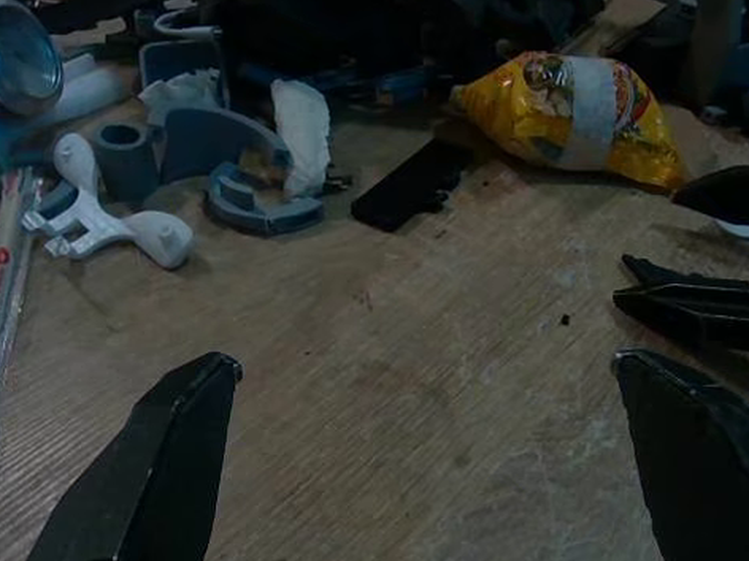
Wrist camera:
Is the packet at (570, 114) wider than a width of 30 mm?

yes

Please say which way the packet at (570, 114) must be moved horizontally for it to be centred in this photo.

left

